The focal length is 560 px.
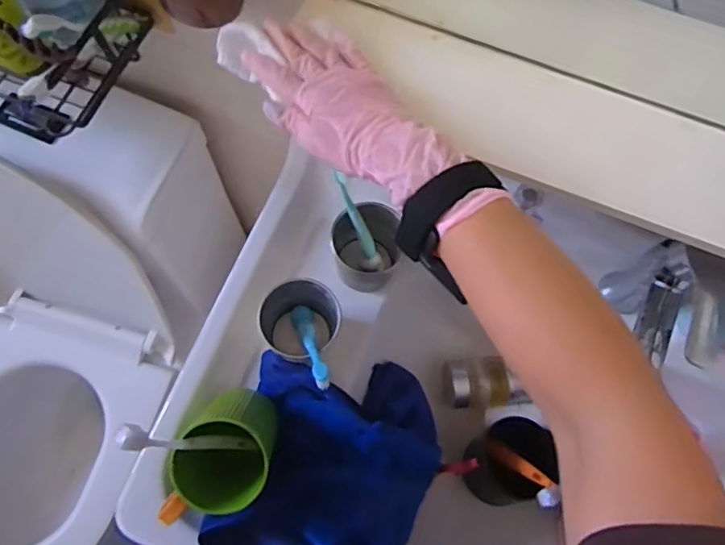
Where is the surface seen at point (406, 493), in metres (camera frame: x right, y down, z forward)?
(0.043, 0.216, 0.547)

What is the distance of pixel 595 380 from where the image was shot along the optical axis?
0.881 feet

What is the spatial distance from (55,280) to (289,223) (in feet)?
1.838

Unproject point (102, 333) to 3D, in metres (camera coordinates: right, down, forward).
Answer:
(-0.445, 0.104, 0.961)

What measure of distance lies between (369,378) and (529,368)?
338 mm

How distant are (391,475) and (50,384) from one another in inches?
29.44

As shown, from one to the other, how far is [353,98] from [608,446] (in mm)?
267

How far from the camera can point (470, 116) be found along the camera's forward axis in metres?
0.500

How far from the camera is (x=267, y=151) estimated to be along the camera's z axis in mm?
842

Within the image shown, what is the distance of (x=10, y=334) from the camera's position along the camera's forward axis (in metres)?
0.949

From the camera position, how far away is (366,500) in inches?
20.28

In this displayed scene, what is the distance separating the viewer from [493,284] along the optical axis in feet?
1.028

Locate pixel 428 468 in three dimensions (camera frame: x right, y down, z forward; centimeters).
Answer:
(6.8, 20.2, 57.7)

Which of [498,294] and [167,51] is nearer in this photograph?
[498,294]

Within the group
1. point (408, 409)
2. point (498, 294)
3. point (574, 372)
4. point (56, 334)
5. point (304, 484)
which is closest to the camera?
point (574, 372)

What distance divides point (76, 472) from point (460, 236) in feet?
3.336

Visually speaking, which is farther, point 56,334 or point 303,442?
point 56,334

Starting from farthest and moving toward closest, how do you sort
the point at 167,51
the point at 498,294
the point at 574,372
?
the point at 167,51
the point at 498,294
the point at 574,372

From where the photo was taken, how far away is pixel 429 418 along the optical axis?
0.623 meters

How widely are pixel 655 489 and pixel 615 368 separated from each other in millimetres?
57

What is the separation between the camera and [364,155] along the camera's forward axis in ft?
1.199

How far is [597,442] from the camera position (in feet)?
0.843

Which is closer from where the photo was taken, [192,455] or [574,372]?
[574,372]
